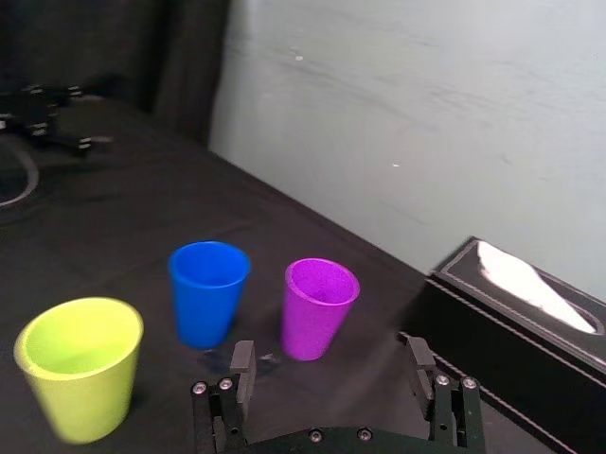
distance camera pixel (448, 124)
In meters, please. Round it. I'd estimate 0.69 m.
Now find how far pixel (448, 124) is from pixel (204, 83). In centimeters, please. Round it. Just about 57 cm.
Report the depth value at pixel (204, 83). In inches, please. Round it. 35 in.
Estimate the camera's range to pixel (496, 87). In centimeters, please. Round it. It's about 63 cm away.
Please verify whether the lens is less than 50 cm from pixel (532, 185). No.
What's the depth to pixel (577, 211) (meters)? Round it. Pixel (577, 211) sits about 0.60 m away.
